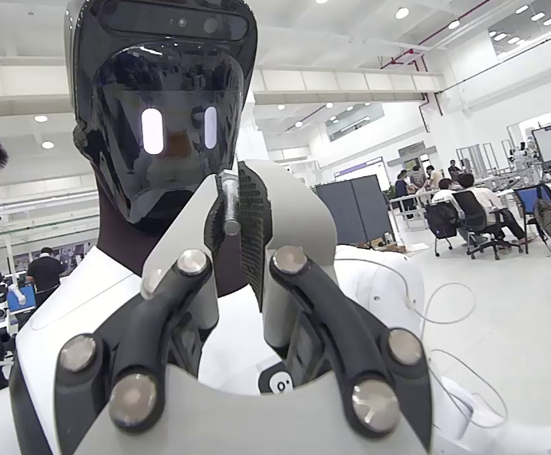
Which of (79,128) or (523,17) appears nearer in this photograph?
(79,128)

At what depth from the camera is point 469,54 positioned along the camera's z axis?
6253mm

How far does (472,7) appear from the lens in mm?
5376

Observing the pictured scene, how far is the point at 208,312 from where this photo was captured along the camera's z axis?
0.307 ft

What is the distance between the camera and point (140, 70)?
0.747 feet

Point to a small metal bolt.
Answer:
(229, 205)

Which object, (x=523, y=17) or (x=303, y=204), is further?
(x=523, y=17)

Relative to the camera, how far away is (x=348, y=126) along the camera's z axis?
6.774m

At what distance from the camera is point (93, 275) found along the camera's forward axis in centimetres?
27.8

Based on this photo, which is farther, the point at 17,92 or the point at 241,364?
the point at 17,92

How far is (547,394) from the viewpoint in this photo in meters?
1.841

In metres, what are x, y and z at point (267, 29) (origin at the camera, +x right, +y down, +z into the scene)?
(-0.147, -3.092, 4.642)

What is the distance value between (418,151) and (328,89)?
2.321m

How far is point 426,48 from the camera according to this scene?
20.599 feet

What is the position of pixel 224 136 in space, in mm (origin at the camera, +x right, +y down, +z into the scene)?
(-50, -84, 289)

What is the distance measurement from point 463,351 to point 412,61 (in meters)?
6.468

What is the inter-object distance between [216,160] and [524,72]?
7.612 meters

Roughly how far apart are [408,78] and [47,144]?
7.201 meters
